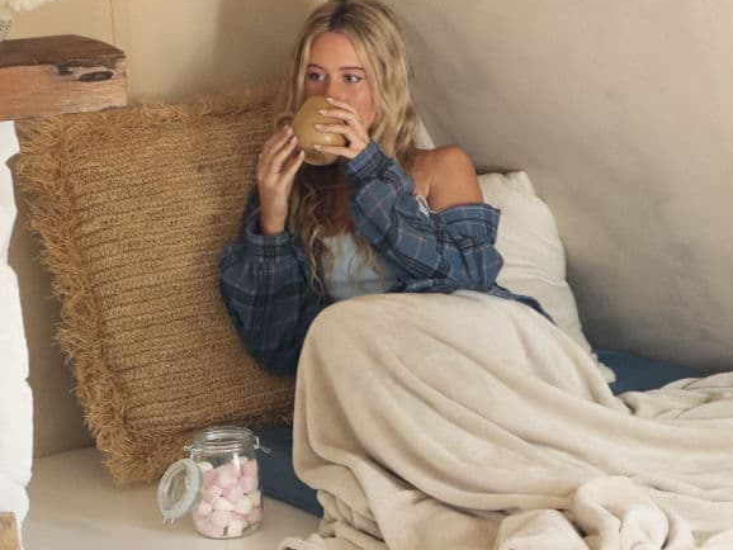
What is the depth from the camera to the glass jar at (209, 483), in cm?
300.4
